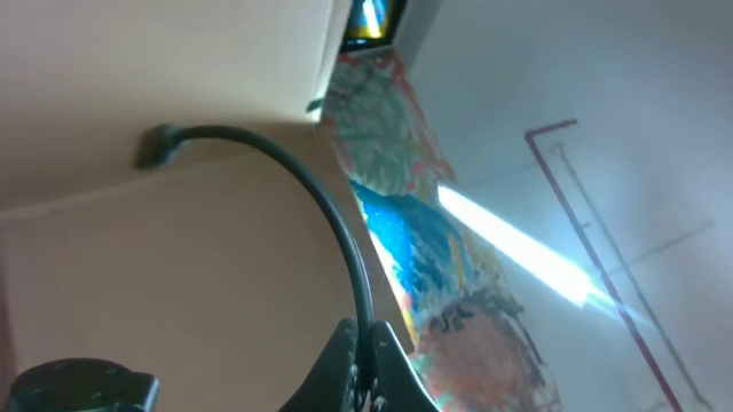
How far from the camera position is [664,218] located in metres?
1.888

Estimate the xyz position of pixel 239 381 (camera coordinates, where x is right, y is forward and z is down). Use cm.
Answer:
(-27.7, 80.2, 38.0)

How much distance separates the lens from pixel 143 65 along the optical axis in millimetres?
570

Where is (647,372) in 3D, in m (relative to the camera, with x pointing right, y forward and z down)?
(1.482, 1.941, 0.875)

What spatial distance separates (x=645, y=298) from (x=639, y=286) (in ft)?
0.215

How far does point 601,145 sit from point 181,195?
2.127 meters

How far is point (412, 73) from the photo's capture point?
3.093m

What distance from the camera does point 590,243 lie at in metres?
2.166

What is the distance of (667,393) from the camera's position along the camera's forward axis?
6.142 ft

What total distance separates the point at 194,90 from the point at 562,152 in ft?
7.179

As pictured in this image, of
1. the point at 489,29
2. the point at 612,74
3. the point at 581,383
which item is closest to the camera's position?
the point at 612,74

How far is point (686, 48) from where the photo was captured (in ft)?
5.217

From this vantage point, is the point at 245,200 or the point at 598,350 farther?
the point at 598,350

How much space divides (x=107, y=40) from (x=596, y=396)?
105.62 inches

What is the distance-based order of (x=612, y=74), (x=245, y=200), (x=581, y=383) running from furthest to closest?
(x=581, y=383) > (x=612, y=74) > (x=245, y=200)

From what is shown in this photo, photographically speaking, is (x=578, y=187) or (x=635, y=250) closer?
(x=635, y=250)

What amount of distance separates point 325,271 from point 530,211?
2002 millimetres

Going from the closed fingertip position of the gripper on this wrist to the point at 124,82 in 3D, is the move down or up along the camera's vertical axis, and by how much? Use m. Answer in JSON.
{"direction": "up", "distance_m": 0.231}

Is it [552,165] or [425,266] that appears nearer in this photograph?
[552,165]

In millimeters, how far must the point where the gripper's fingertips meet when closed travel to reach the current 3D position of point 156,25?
587

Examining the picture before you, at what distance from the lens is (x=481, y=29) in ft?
8.017

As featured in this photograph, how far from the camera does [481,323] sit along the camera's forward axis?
2600 mm

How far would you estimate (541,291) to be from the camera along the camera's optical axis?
2481 mm

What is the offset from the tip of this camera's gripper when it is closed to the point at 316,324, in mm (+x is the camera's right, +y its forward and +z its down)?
(-120, 790, 246)

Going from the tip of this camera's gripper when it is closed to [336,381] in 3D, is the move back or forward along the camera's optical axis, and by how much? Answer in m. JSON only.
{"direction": "back", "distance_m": 0.033}

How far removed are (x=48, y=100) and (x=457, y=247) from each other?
251.3 cm

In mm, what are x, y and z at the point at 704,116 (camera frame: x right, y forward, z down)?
(1491, 1622, -402)
